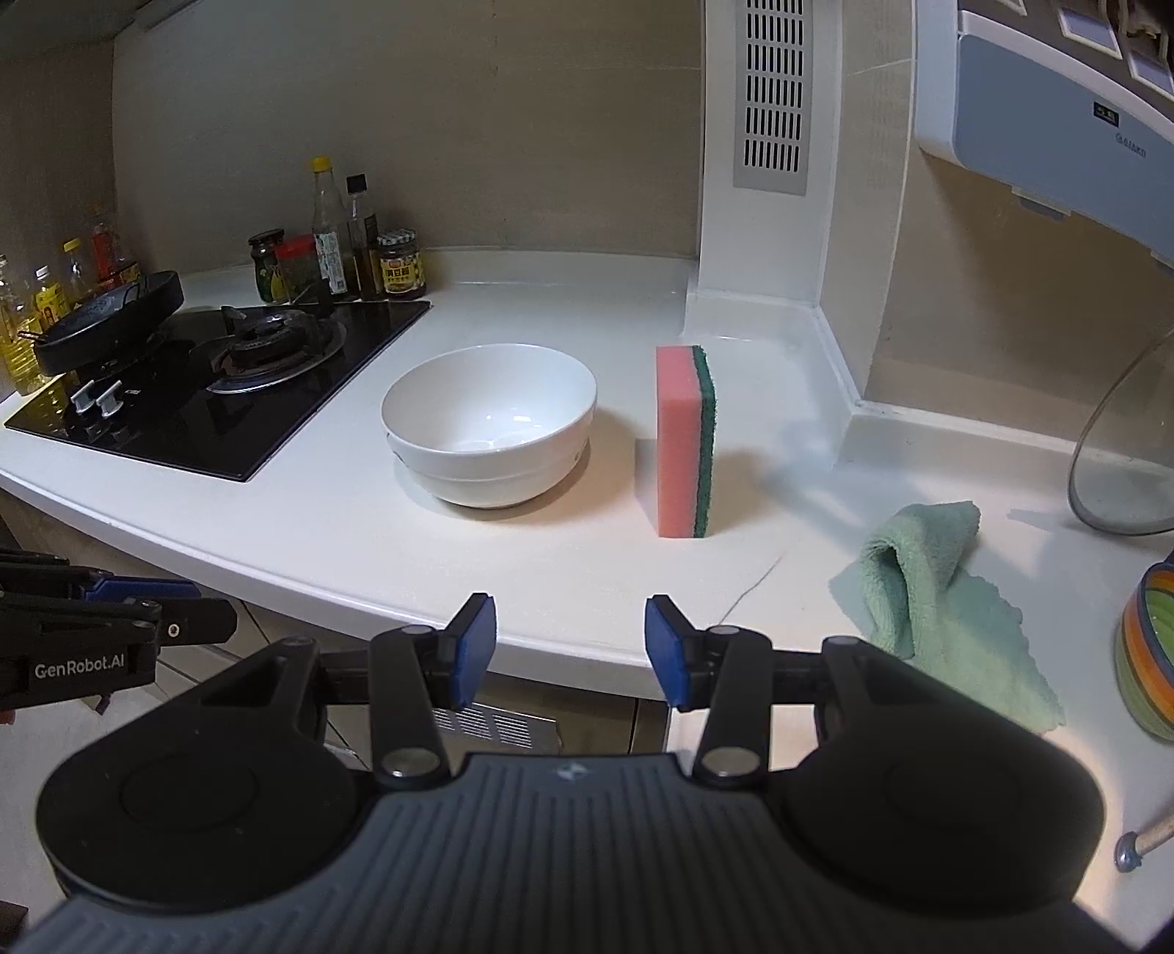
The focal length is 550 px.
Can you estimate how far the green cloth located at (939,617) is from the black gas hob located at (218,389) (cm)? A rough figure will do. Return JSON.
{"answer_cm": 72}
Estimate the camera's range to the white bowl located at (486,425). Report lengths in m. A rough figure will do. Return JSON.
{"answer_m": 0.45}
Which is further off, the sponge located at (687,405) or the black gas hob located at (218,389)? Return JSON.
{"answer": "black gas hob"}
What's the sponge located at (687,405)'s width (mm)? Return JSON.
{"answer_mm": 33}
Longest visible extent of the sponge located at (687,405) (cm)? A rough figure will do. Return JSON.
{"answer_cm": 13}
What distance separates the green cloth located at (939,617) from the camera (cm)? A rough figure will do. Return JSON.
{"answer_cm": 24}
